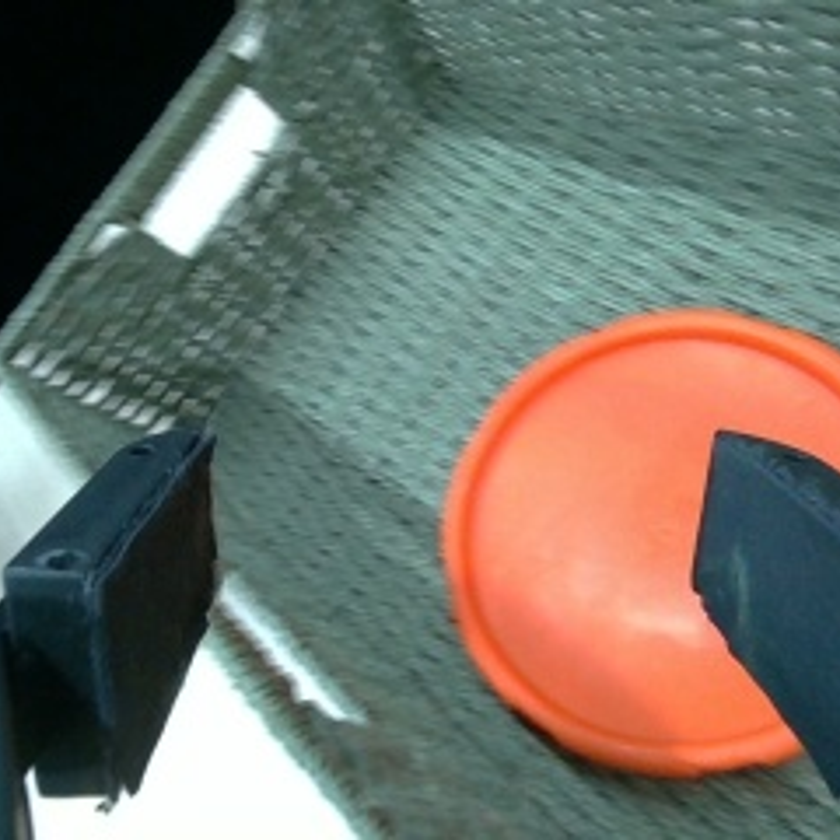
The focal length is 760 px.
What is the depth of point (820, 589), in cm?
7.7
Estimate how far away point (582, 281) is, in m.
0.314
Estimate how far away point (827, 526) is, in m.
0.076
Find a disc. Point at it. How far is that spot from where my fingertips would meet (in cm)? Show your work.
Where the fingertips would meet: at (440, 464), depth ≈ 11.2 cm
Disc: at (670, 526), depth ≈ 24.2 cm
Forward = object depth - fingertip depth = 24.2 - 11.2 = 13.0 cm
Right of the fingertips ≈ 8.4 cm
Down from the fingertips ≈ 2.8 cm
Total distance = √(forward² + right² + down²) = √(13.0² + 8.4² + 2.8²) = 15.7 cm
